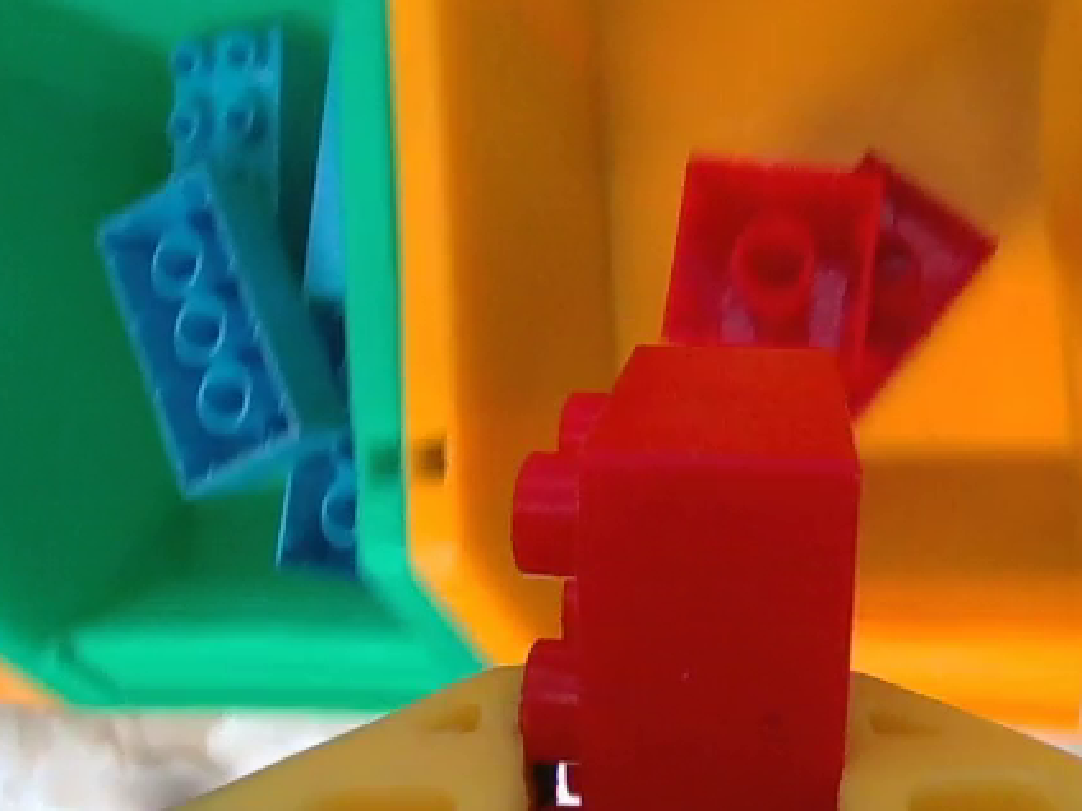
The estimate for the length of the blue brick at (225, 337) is 6.8cm.
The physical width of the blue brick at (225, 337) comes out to 3.6cm.
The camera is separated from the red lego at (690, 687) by 6.6cm.
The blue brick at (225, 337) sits 21.2cm from the camera.
